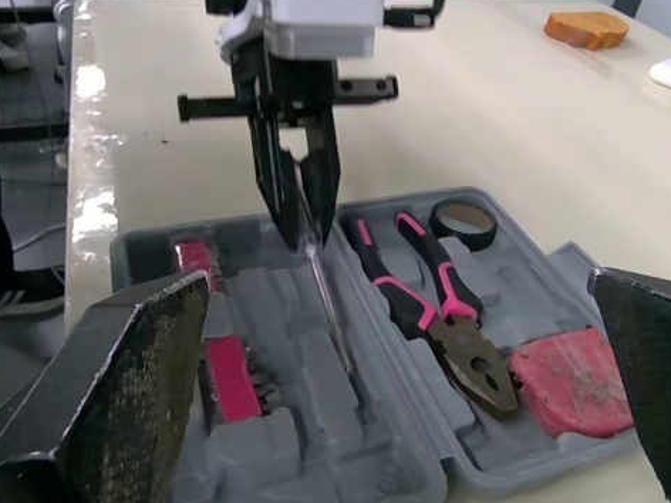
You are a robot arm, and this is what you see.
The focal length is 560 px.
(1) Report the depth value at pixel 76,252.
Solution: 338 millimetres
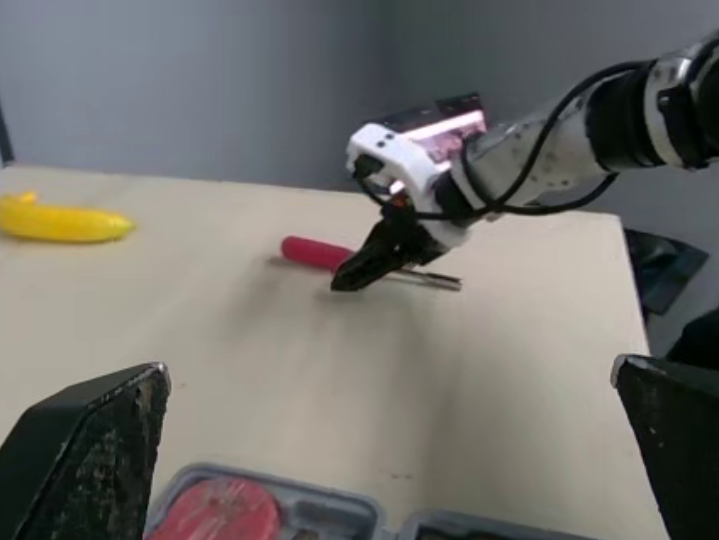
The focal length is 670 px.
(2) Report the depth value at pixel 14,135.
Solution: 973 millimetres
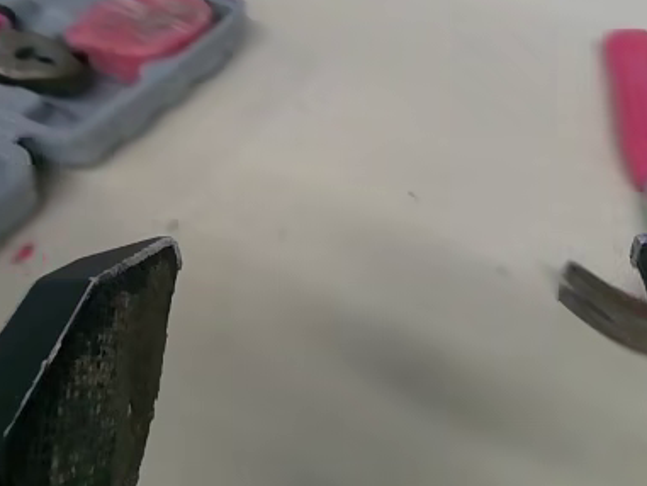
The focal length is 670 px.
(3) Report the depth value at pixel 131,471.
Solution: 80 millimetres
